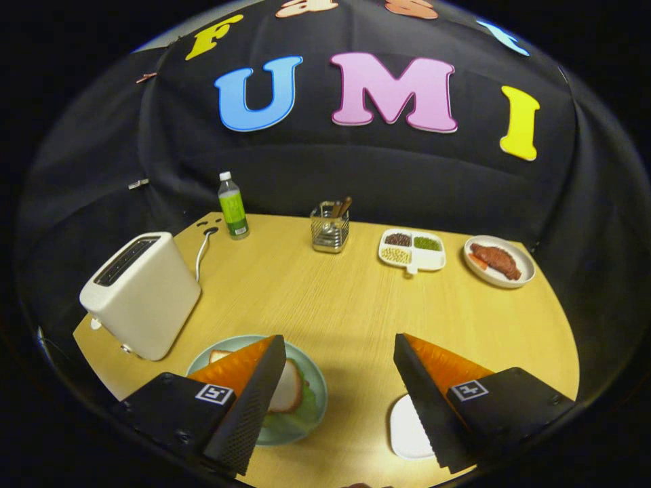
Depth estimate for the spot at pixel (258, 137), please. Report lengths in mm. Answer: 636 millimetres
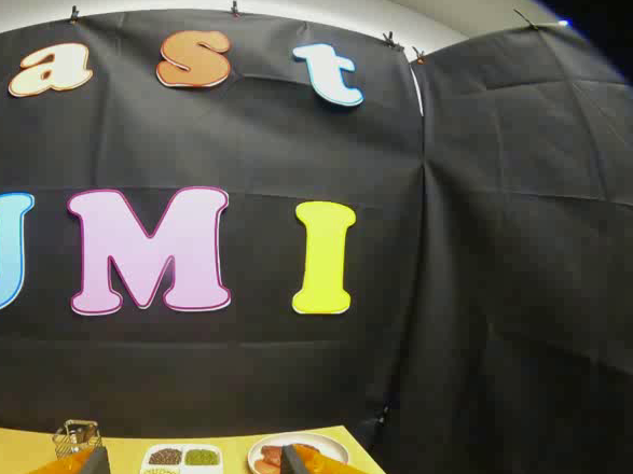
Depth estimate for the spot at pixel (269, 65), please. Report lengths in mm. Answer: 923 millimetres
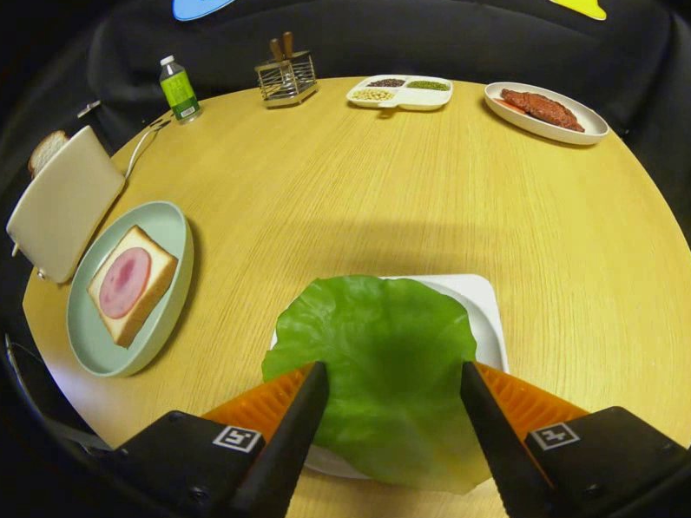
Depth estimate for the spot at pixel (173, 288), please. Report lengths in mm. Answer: 194 millimetres
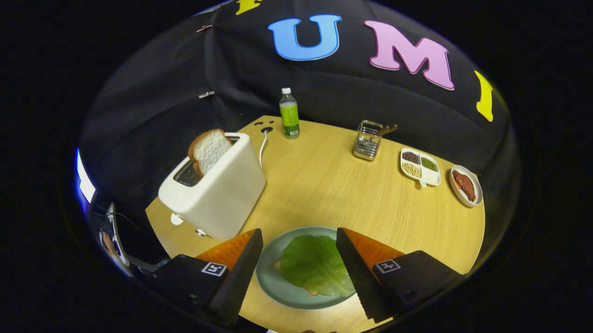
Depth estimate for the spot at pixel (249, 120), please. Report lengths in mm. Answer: 872 millimetres
